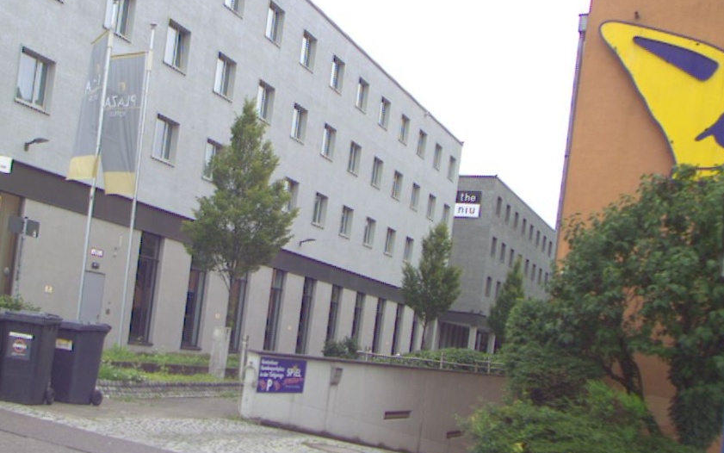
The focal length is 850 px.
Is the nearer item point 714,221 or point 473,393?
point 714,221

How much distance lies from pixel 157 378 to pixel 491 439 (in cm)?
607

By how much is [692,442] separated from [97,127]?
11.8 m

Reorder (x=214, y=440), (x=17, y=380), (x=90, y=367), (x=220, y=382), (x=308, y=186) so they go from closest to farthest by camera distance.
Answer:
(x=214, y=440)
(x=17, y=380)
(x=90, y=367)
(x=220, y=382)
(x=308, y=186)

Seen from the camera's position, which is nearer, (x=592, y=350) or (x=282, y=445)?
(x=282, y=445)

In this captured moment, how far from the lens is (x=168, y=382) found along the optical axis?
14199 mm

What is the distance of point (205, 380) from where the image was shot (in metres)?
15.3

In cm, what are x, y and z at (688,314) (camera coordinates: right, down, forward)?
(408, 113, 1156)

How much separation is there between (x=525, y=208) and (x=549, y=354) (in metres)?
68.6

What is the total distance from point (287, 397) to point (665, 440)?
5.31 meters

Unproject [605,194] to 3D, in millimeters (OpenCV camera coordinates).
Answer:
(3922, -453, 15007)

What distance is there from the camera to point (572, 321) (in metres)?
12.4

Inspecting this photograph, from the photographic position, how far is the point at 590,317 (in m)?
12.0

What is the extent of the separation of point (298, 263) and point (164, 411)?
1108 inches

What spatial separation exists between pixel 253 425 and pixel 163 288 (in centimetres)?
1922

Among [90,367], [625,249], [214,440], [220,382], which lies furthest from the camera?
[220,382]

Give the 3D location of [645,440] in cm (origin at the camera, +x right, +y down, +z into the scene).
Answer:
(375, 280, 1192)

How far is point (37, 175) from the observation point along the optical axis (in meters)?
23.5

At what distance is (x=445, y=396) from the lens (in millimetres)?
20863

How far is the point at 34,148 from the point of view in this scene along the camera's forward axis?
76.3ft

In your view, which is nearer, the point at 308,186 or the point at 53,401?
the point at 53,401

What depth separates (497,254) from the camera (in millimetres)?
71762

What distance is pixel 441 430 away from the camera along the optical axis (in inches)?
820
